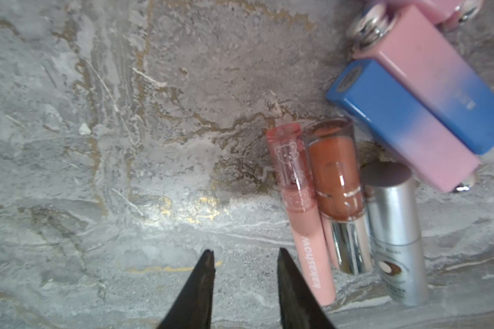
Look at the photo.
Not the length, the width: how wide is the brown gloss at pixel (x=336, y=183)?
2.3 cm
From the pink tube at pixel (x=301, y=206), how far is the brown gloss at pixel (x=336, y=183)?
2.0 cm
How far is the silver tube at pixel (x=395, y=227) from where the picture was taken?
10.5 cm
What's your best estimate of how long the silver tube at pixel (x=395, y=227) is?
7.9 cm
